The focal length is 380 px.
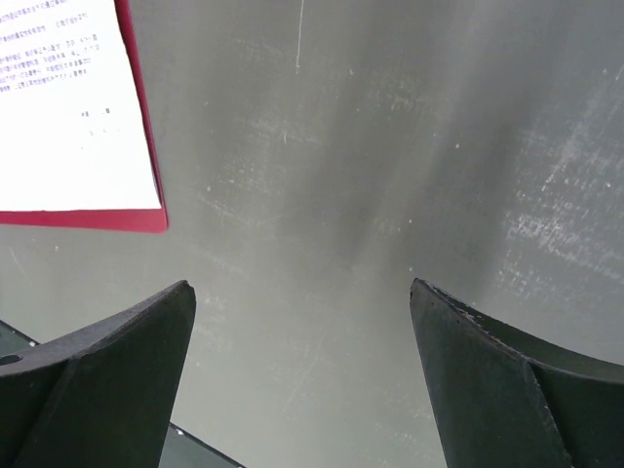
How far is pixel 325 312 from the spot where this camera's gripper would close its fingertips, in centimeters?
5.9

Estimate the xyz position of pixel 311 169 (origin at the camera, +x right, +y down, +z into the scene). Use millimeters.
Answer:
(0, -32, 182)

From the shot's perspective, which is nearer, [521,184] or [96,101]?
[521,184]

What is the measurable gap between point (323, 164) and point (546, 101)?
3.63 inches

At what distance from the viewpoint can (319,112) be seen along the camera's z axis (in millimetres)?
172

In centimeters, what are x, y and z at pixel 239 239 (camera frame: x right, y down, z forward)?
(-4.0, 0.1, 20.9)

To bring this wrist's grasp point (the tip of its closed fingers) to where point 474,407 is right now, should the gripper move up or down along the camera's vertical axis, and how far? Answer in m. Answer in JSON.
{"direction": "down", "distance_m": 0.022}

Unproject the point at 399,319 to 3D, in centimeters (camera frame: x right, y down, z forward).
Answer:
(4.3, 4.1, 18.9)

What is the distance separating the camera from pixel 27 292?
0.293 meters

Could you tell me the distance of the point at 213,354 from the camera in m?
0.244

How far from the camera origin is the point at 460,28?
5.64 inches

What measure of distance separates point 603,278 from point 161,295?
168 mm

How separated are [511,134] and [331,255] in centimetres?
9.6

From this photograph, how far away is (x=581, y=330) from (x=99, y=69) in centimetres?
26.8

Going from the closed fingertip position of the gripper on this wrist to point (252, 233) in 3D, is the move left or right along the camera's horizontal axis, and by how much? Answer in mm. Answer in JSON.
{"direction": "left", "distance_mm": 28}

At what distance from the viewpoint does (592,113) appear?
13.7 cm

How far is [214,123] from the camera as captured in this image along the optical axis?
192 millimetres

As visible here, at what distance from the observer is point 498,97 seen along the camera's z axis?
0.146 meters

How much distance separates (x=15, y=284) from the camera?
296mm

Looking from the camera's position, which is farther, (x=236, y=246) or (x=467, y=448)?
(x=236, y=246)

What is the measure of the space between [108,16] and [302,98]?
0.114 metres

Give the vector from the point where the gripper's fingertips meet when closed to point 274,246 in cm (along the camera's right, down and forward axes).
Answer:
(-1.6, -1.5, 5.4)

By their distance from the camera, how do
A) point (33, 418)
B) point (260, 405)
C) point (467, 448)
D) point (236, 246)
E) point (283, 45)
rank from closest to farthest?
1. point (33, 418)
2. point (467, 448)
3. point (283, 45)
4. point (236, 246)
5. point (260, 405)

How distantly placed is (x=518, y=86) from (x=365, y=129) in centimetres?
6.1

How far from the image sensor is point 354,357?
0.205 meters

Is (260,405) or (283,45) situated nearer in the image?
(283,45)

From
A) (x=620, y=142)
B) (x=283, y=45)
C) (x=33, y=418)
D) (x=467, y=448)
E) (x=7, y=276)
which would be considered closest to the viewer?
(x=33, y=418)
